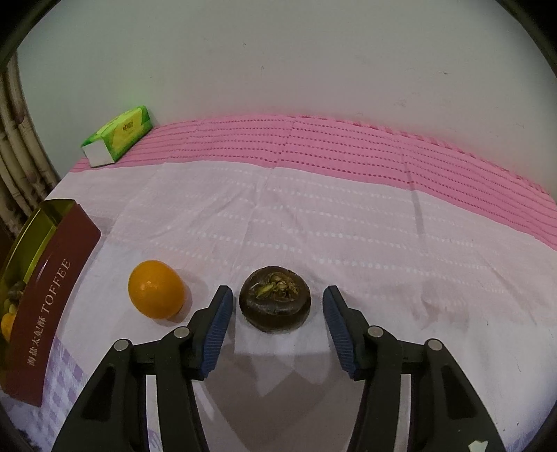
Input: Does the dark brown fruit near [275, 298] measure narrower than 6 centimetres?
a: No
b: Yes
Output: b
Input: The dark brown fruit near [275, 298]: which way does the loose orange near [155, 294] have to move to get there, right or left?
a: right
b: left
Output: a
